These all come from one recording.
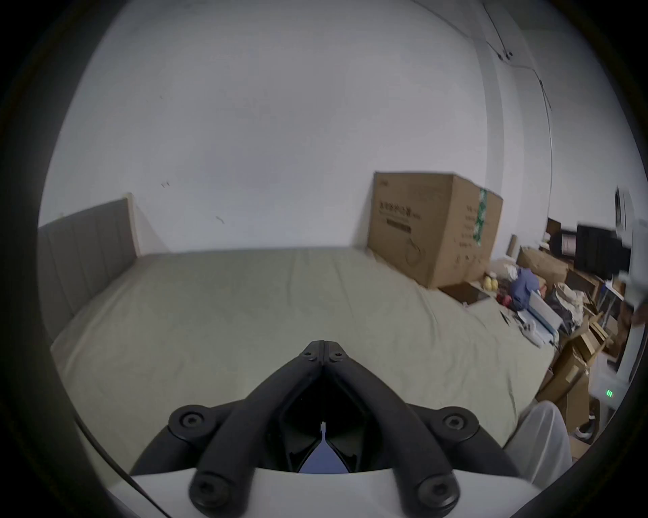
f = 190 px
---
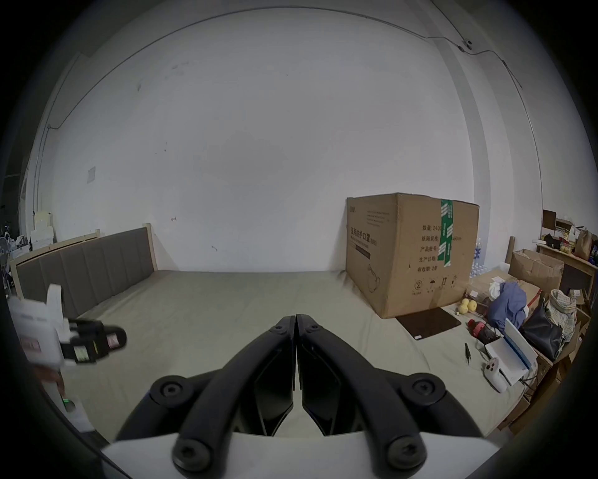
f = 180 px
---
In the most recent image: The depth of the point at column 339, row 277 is 108 centimetres.
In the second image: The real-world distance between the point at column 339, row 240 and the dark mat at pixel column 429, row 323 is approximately 77 centimetres.
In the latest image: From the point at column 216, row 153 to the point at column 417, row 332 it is 148 centimetres.
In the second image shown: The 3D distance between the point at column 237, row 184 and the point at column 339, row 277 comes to 90 centimetres.
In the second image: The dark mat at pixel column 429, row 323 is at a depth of 55 centimetres.
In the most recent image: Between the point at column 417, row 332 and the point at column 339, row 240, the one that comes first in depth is the point at column 417, row 332.
